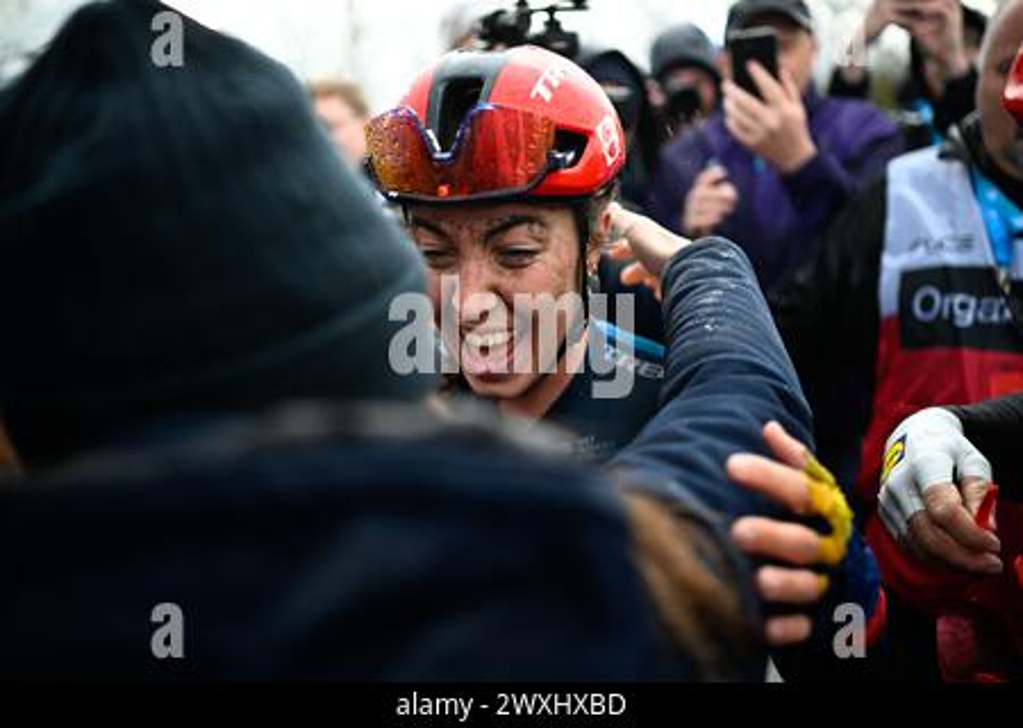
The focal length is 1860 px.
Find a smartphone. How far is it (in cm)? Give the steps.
Location: (753, 53)
Edge pixels: (744, 89), (758, 28)
Apparent span = sqrt((758 - 744)**2 + (89 - 28)**2) = 63 px
True span ~ 12.5 cm
Depth = focal length * true span / apparent span = 1860 * 12.5 / 63 = 369.0 cm
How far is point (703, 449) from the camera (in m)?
1.87
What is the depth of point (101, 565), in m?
1.51
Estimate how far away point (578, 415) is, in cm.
269.0
